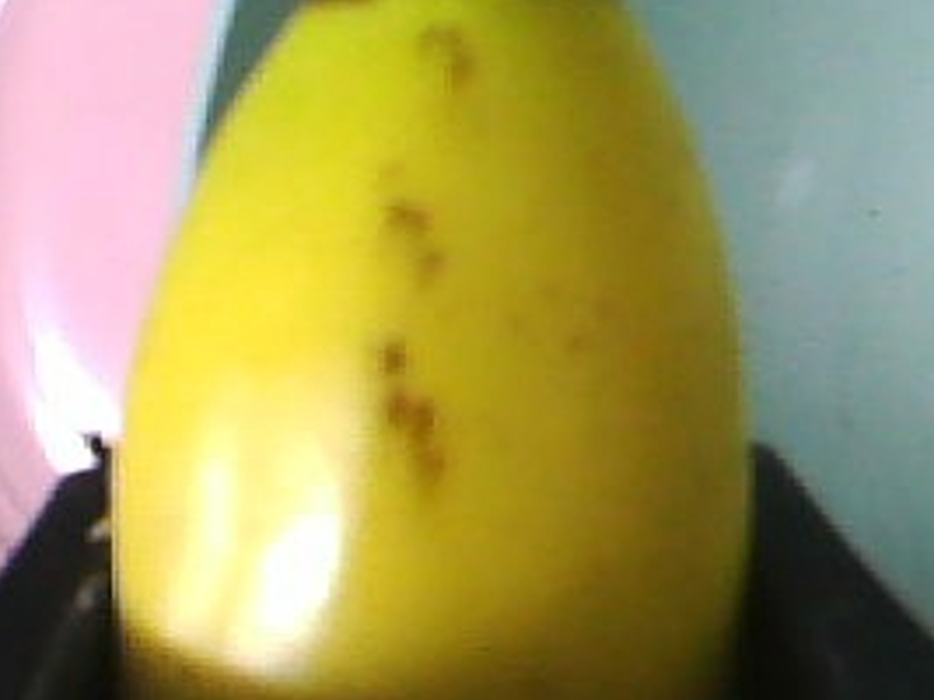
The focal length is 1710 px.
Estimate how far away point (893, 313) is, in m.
0.228
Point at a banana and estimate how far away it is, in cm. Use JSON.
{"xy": [432, 484], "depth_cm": 8.7}
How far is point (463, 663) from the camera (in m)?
0.086
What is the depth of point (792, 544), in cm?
9.4
